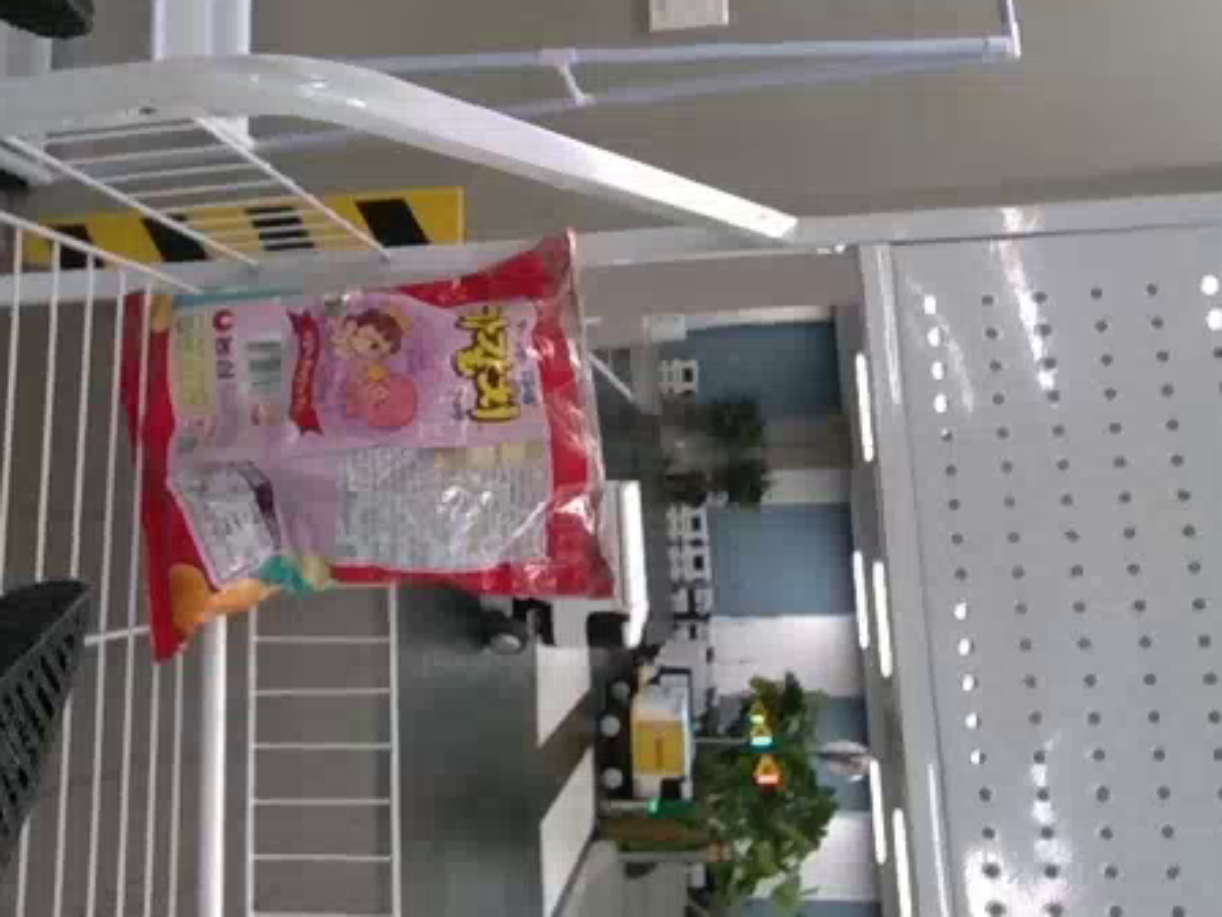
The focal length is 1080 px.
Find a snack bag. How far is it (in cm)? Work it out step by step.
Position in the image: (402, 432)
Endpoints: (146, 478), (592, 414)
Span in pixels = √((592 − 146)² + (478 − 414)²) = 451 px
True span ≈ 20.9 cm
Depth = focal length × true span / span in pixels = 1080 × 20.9 / 451 = 50.0 cm
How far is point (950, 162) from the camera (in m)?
1.51
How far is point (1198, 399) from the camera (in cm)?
49.2
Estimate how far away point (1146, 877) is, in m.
0.46
